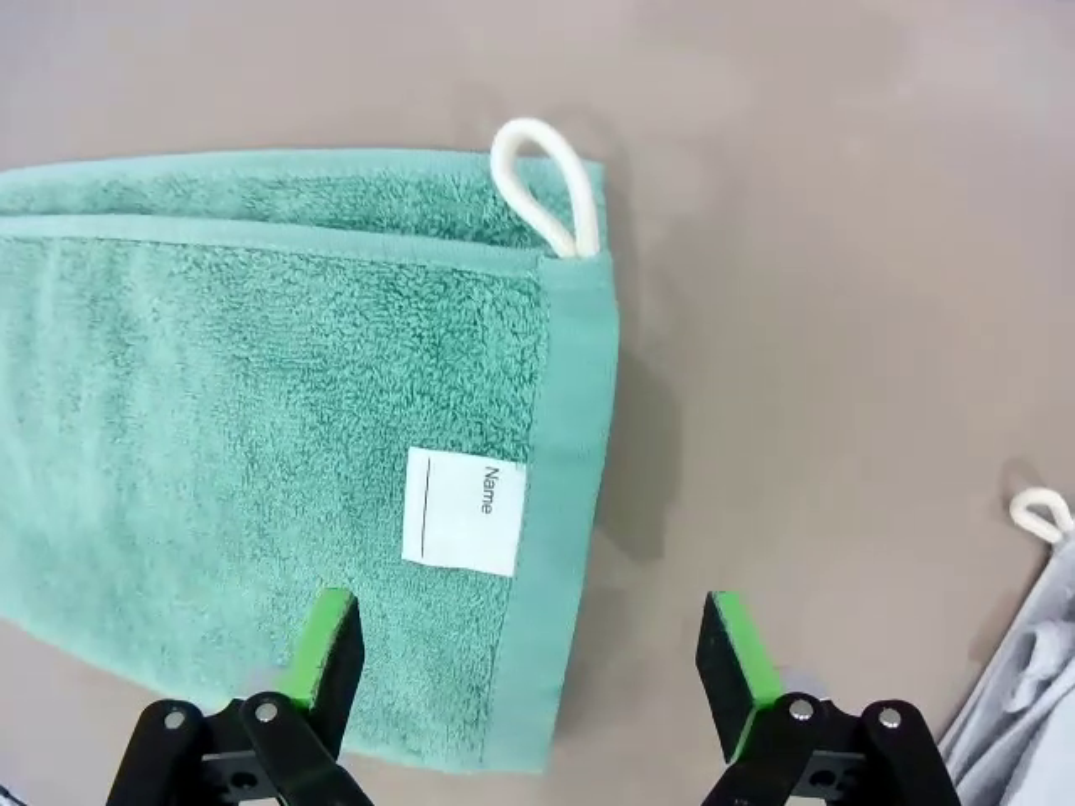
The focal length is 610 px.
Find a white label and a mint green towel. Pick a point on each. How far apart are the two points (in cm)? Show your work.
White label: at (466, 512), depth ≈ 15.9 cm
Mint green towel: at (254, 422), depth ≈ 16.0 cm
Gap in the image plane ≈ 6.6 cm
Depth gap = 16.0 - 15.9 = 0.1 cm
Distance = sqrt(gap in the image plane^2 + depth gap^2) = sqrt(6.6^2 + 0.1^2) = 6.6 cm
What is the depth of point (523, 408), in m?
0.152
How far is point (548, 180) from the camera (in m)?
0.142
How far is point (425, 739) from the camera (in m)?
0.184
